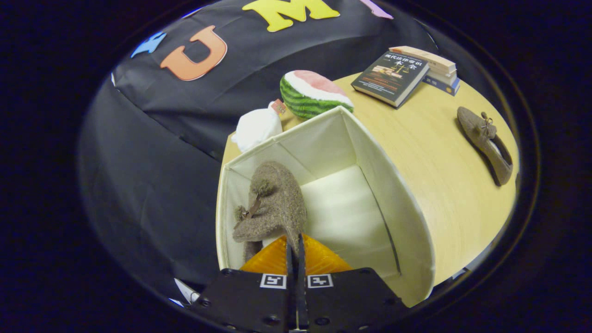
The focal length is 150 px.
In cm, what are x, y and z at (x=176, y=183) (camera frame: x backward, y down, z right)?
(-56.9, 8.6, -64.0)

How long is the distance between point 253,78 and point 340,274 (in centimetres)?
72.1

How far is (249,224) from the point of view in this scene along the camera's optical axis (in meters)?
0.137

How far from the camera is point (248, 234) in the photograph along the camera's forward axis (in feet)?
0.424

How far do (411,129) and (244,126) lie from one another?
413 millimetres

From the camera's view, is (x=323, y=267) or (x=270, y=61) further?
(x=270, y=61)

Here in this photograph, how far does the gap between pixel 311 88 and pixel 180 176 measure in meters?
0.771

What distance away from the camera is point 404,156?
24.4 cm

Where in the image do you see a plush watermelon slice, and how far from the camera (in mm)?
[312,92], 287 mm

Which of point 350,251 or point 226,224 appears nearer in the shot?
point 226,224

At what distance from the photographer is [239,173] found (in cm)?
22.1

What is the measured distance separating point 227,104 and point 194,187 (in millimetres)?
527

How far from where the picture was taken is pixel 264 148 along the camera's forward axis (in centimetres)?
19.5

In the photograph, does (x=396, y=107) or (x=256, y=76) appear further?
(x=256, y=76)

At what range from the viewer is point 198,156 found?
716 millimetres

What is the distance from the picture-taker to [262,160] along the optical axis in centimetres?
21.2

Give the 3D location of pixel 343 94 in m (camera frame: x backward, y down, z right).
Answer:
(-0.291, -0.197, 0.099)

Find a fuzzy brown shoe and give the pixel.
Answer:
(271, 203)

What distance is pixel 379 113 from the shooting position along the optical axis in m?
0.327

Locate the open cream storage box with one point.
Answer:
(393, 185)
